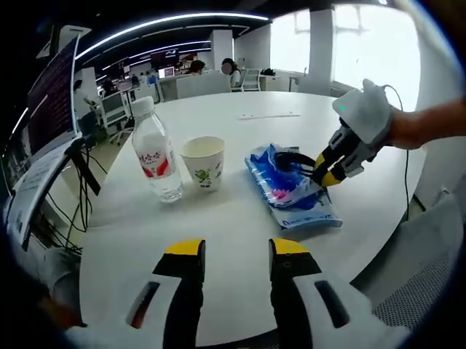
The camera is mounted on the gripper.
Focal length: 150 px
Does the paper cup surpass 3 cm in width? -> yes
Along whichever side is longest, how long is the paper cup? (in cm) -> 8.9
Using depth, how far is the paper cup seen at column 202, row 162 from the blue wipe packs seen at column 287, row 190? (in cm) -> 14.3
